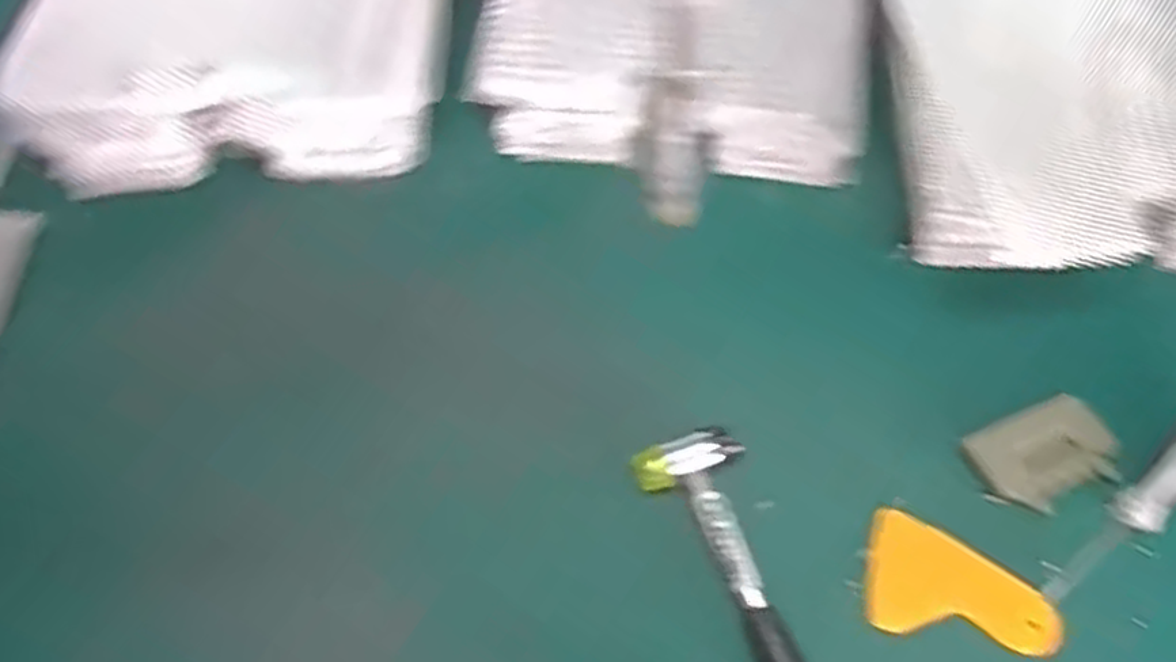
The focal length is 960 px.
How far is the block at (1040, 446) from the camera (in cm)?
58.0
